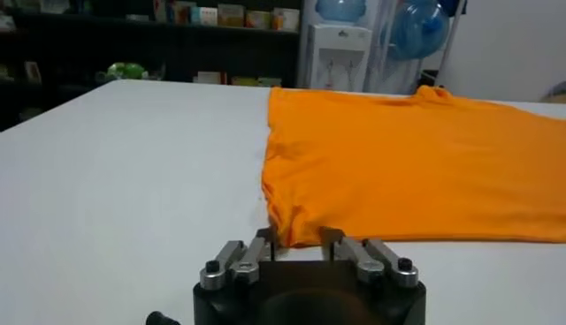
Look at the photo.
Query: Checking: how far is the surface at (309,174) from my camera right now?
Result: about 30.7 centimeters
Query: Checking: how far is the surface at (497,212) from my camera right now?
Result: about 26.9 centimeters
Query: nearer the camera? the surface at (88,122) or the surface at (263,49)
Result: the surface at (88,122)
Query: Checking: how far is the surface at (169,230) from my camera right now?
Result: about 22.5 centimeters
